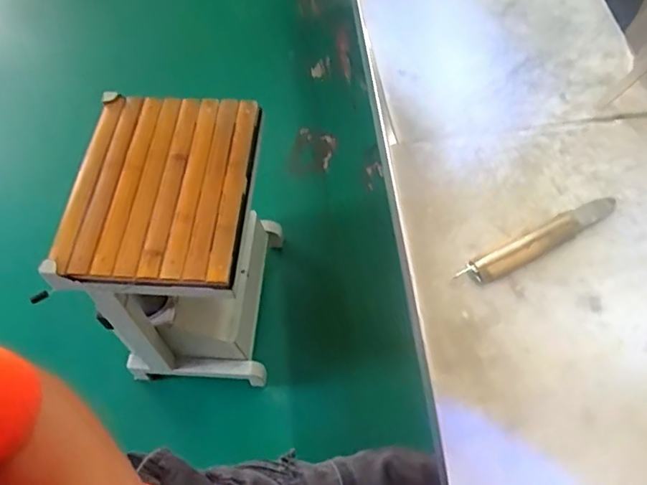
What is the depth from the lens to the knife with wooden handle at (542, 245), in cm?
54.5
